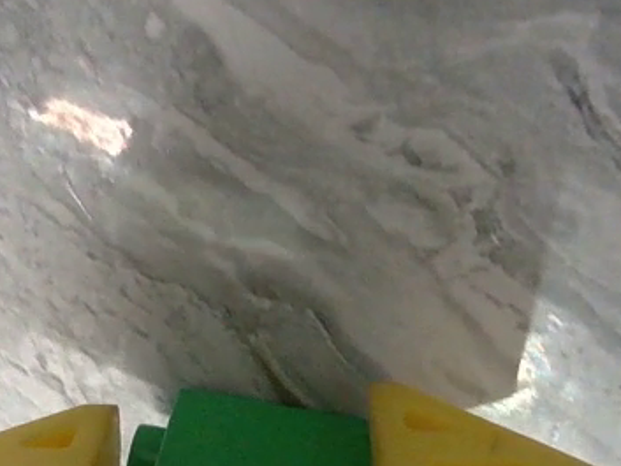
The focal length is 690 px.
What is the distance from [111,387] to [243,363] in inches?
0.88

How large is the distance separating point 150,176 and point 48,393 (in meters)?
0.045

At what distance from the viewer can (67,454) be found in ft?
0.242

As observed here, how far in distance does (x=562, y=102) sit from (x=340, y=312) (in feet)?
0.126

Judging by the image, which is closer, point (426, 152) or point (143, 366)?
point (426, 152)

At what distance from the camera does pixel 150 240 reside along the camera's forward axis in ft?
0.304

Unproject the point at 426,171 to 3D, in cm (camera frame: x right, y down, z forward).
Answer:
(1.4, -0.8, 8.4)

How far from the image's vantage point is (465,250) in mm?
89

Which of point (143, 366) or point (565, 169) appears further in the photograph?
point (143, 366)

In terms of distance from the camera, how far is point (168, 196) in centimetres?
8.9

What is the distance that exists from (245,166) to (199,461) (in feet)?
0.127

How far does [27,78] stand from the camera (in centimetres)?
8.3

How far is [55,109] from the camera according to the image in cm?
8.4

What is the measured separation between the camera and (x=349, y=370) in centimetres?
10.0

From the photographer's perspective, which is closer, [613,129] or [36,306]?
[613,129]

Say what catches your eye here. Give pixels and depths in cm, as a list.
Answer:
- marbled table (189,13): 7.7 cm

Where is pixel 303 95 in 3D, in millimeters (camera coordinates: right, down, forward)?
(-1, -16, 81)

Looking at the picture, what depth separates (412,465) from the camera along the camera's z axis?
0.075 metres
